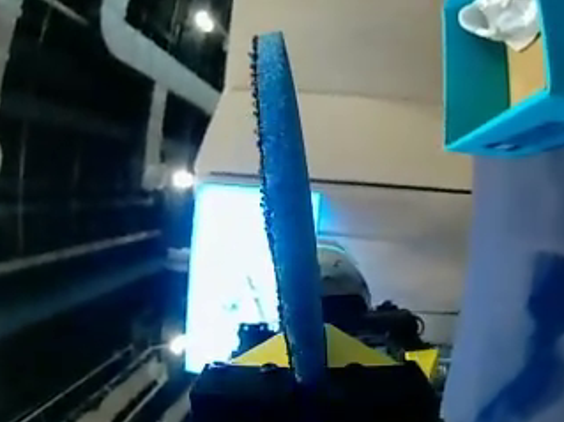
**Please tell me the depth of the spot at (147,348) as seen from the camera. Measure in meters.**
5.03

**Tell me which of the spot at (209,59) and the spot at (349,39) is more distant from the lens.**
spot at (209,59)

**i need the depth for the spot at (25,258)
Measure in meters.**
3.33

**Checking: how far is the spot at (144,48) from the spot at (349,39) in meters?**
3.51

